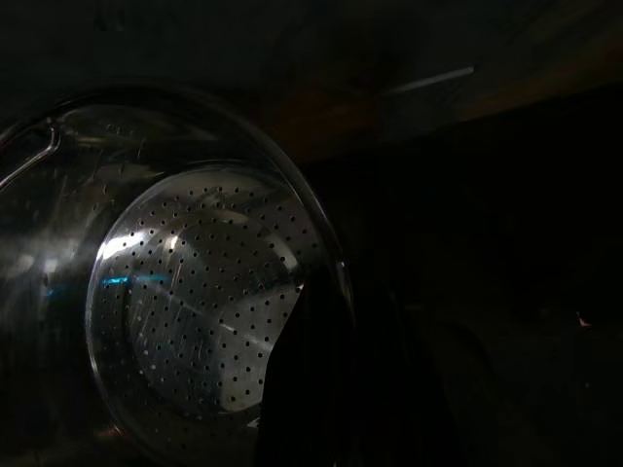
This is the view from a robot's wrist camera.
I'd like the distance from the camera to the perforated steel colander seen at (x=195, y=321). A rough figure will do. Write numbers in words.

One hundred eighty-one millimetres

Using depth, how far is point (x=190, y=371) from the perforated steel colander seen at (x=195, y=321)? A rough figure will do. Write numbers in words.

Twenty-four millimetres

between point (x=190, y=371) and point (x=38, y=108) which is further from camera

Point (x=190, y=371)

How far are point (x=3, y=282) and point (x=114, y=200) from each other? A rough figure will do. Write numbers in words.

Fifty-eight millimetres

